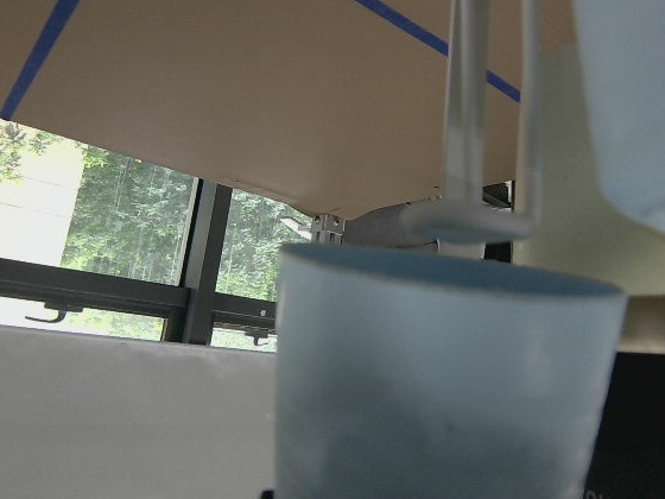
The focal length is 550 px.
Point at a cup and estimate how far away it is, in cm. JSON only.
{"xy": [439, 377], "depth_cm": 8.8}
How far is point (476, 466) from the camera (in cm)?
9.1
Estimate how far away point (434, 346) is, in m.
0.09
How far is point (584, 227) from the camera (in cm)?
17.8
